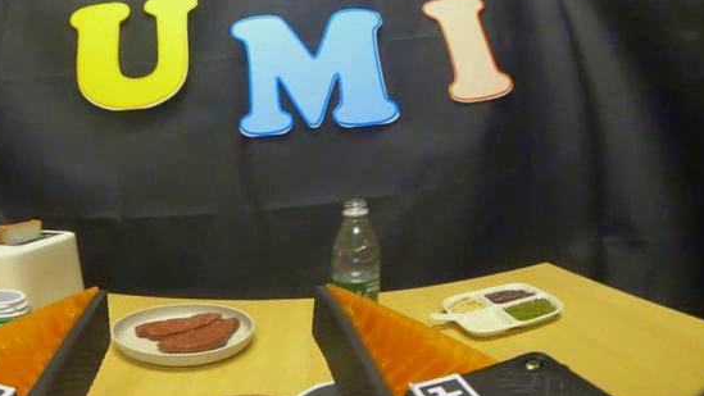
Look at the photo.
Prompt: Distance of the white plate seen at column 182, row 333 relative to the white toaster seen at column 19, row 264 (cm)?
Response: About 23.7 cm.

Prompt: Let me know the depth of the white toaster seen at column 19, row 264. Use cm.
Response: About 39.9 cm.

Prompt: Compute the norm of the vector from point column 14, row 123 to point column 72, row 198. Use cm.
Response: About 25.4 cm.

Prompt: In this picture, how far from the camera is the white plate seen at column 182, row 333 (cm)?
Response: About 50.4 cm.

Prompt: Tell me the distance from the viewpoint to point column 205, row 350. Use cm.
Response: About 46.4 cm.

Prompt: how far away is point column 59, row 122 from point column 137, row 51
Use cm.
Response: About 26.2 cm.

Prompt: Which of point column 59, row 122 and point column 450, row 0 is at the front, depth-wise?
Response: Point column 59, row 122.

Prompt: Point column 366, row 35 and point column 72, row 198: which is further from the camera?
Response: Point column 366, row 35.

